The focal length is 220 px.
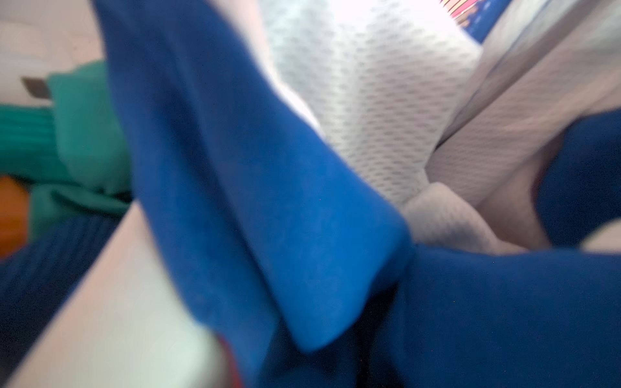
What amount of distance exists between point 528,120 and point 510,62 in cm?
1.7

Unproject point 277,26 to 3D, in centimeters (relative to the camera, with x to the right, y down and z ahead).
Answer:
(-0.8, -3.8, 5.3)

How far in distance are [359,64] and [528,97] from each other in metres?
0.050

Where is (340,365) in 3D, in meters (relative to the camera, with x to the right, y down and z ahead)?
(0.008, 0.046, 0.060)

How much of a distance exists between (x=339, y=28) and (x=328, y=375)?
85mm

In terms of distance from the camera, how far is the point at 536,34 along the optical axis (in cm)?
6.1

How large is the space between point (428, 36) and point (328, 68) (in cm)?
2.8

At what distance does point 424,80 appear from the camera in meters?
0.060

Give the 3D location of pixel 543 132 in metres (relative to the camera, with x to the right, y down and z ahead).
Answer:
(0.066, -0.016, 0.061)

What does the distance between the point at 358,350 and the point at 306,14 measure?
0.087 metres

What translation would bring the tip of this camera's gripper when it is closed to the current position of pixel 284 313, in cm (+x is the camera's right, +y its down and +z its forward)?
(-0.8, -2.0, -3.7)

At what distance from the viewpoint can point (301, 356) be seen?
0.200ft

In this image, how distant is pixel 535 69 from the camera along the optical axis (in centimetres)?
6.0

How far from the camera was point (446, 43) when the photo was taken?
5.8 cm

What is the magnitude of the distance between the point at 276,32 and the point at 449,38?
0.148ft

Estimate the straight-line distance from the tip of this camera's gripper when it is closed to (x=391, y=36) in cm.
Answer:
9.9

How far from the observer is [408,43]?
0.190 ft

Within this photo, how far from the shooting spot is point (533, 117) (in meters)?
0.062

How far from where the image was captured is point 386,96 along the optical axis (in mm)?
62

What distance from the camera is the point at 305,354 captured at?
2.41 inches
